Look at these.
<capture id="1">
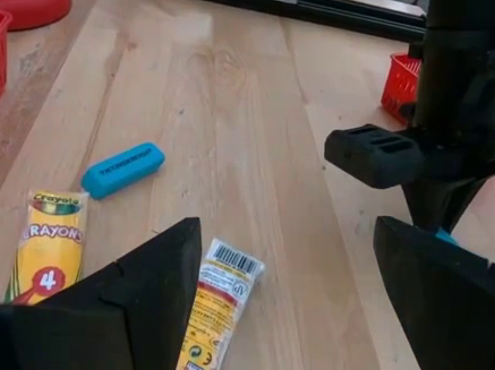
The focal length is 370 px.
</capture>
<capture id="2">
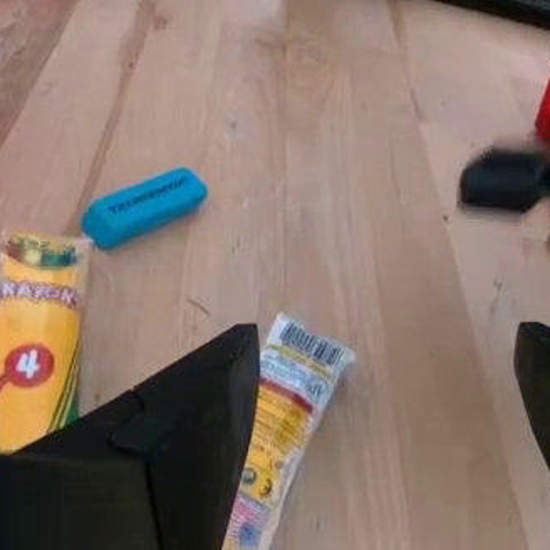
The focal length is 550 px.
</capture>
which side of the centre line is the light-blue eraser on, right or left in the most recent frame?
Left
